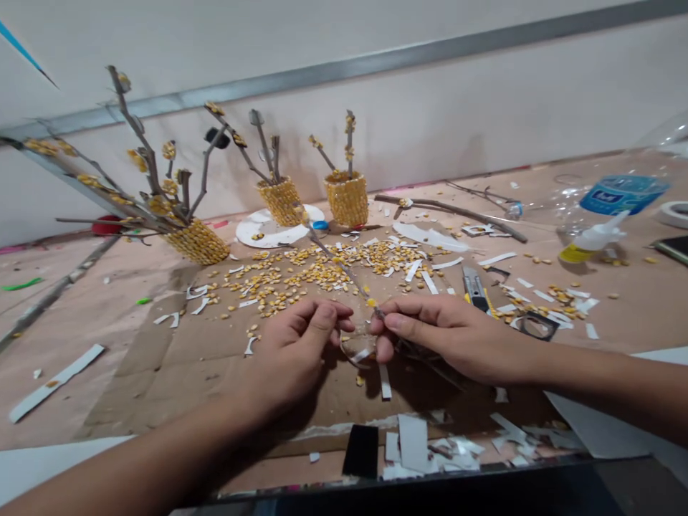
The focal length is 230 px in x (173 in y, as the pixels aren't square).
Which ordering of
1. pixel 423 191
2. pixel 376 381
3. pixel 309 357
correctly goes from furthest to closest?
1. pixel 423 191
2. pixel 376 381
3. pixel 309 357

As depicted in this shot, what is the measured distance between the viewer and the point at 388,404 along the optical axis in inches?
8.79

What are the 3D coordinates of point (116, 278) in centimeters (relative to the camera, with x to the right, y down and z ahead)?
(-47.6, 5.8, 46.5)

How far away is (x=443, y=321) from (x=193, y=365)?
12.50 inches

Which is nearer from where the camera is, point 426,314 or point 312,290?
point 426,314

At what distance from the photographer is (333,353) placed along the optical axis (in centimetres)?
27.3

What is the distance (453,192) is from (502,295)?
1.164 ft

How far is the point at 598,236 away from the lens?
0.292 meters

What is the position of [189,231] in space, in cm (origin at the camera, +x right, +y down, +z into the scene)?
(-25.9, -6.0, 37.5)

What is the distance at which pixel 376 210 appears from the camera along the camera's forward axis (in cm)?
51.0

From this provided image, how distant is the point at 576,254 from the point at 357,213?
13.43 inches

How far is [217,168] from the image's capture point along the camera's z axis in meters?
0.514

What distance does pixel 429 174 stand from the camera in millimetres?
564

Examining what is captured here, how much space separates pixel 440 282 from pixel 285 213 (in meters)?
0.345

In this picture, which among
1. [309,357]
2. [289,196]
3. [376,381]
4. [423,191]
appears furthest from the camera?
[423,191]

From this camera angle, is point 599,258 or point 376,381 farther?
point 599,258

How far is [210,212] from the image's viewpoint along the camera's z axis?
1.925ft

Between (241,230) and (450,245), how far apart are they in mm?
444

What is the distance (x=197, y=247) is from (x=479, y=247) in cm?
49.1

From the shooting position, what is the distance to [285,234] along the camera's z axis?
1.581 ft

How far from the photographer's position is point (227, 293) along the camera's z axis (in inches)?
14.72

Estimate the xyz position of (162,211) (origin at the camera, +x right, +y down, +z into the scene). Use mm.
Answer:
(-222, -75, 272)

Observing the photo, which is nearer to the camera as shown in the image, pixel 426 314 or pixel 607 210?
pixel 426 314
